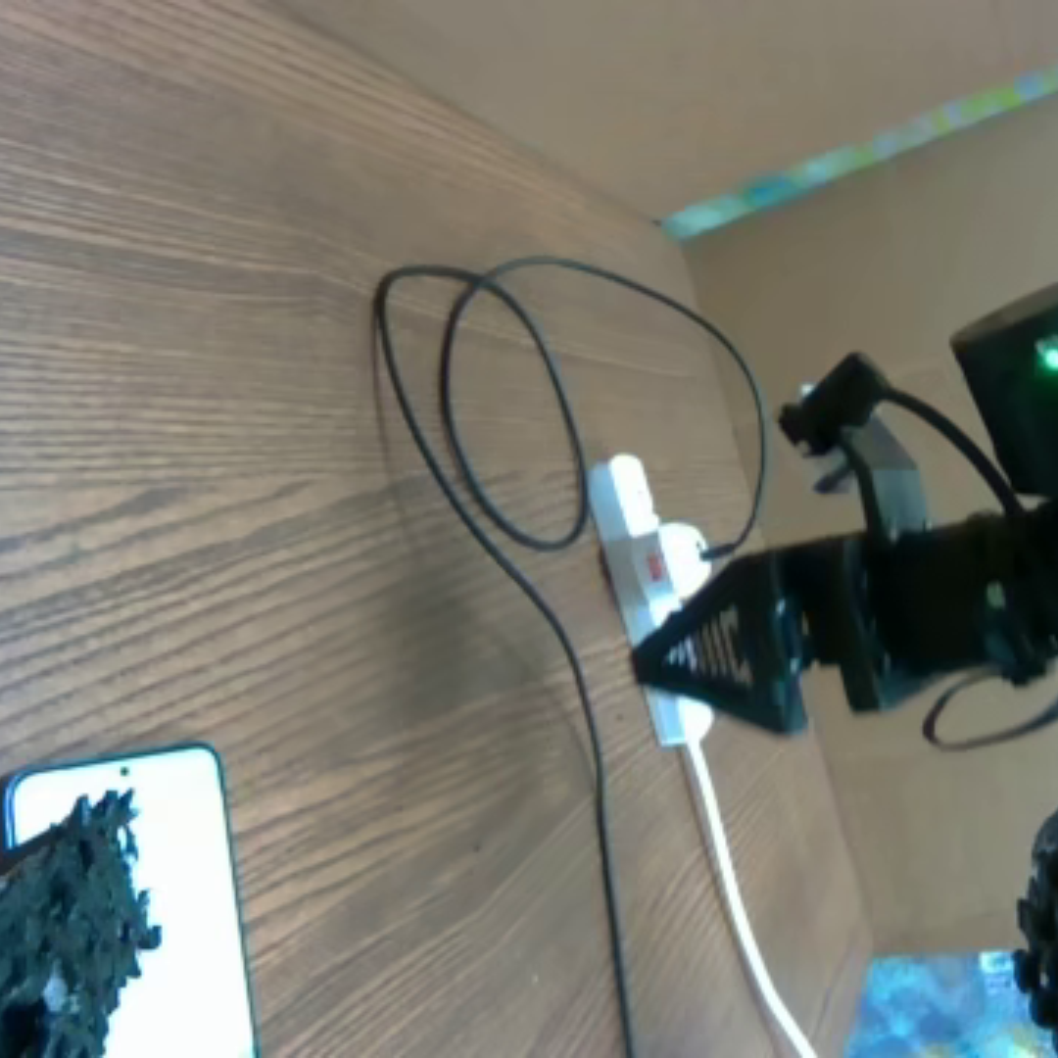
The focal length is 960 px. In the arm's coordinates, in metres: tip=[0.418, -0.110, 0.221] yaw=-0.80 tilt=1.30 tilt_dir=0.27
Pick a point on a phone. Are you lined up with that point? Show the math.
Phone: at (168, 1009)
Spot straight below the gripper: left of the image
Gap right in the image ≈ 0.133 m
Gap up in the image ≈ 0.006 m
Image right, in the arm's axes = (cos(yaw), sin(yaw)) = (cos(-0.80), sin(-0.80)) = (0.697, -0.717)
Image up, in the arm's axes = (-sin(yaw), cos(yaw)) = (0.717, 0.697)
Move = gap right × image right + gap up × image up = 0.133 × (0.697, -0.717) + 0.006 × (0.717, 0.697) = (0.097, -0.091) m
Goal = tip + move = (0.418, -0.110) + (0.097, -0.091) = (0.515, -0.201) m
Distance to move = √(0.097² + (-0.091)²) = 0.133 m
Lined up (within 0.02 m)? 0.133 ≥ 0.02, so no
